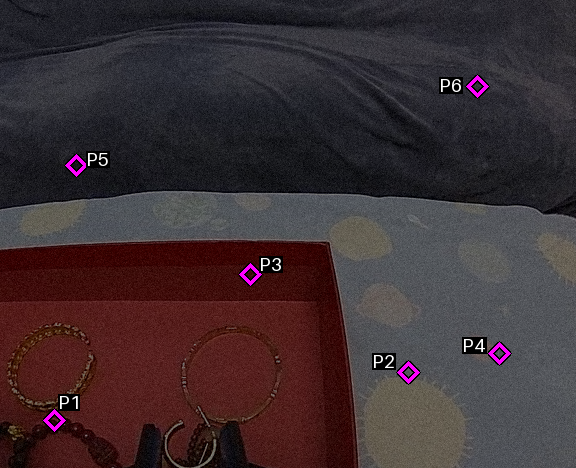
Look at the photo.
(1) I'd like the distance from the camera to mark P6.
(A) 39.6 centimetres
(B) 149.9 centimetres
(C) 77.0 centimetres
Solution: (C)
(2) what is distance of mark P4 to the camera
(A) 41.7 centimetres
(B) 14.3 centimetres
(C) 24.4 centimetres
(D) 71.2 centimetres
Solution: (C)
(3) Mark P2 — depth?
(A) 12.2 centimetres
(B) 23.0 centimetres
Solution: (B)
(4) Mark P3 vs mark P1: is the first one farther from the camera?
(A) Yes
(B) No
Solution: (A)
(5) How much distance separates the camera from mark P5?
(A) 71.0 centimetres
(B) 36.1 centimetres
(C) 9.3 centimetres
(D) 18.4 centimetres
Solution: (A)
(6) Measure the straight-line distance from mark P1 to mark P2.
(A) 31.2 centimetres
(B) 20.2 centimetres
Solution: (B)
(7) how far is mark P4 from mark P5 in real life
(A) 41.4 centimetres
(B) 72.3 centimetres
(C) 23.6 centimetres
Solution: (B)
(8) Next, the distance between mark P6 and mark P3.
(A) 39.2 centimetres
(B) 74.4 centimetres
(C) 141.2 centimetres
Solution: (B)
